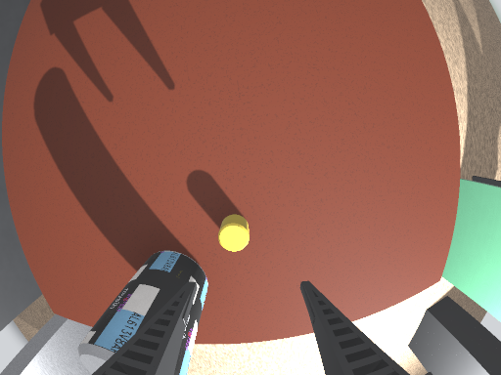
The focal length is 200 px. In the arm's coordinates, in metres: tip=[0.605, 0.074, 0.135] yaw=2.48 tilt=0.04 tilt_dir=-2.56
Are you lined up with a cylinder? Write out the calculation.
Cylinder: at (234, 232)
Going straight down, the gripper lands at: (247, 233)
Error right in the picture ≈ -0.010 m
Error up in the picture ≈ 0.011 m
Picture right, in the arm's axes = (cos(yaw), sin(yaw)) = (cos(2.48), sin(2.48)) = (-0.789, 0.614)
Picture up, in the arm's axes = (-sin(yaw), cos(yaw)) = (-0.614, -0.789)
Move = error right × picture right + error up × picture up = -0.010 × (-0.789, 0.614) + 0.011 × (-0.614, -0.789) = (0.001, -0.015) m
New position = tip + move = (0.605, 0.074) + (0.001, -0.015) = (0.606, 0.059) m
Length of the move = √(0.001² + (-0.015)²) = 0.015 m
Lined up (within 0.02 m)? 0.015 < 0.02, so yes
